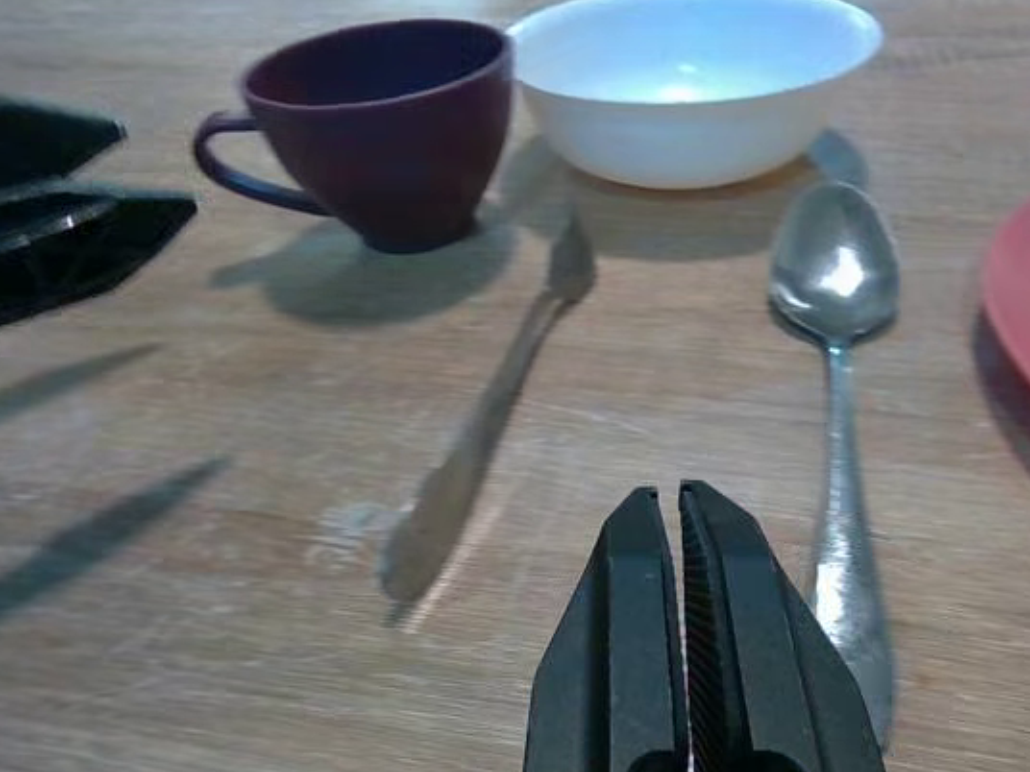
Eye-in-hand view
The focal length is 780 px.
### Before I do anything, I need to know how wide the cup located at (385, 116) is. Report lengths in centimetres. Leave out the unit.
9.6

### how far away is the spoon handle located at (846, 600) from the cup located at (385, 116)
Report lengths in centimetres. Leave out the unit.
19.8

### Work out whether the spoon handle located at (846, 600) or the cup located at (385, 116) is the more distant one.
cup

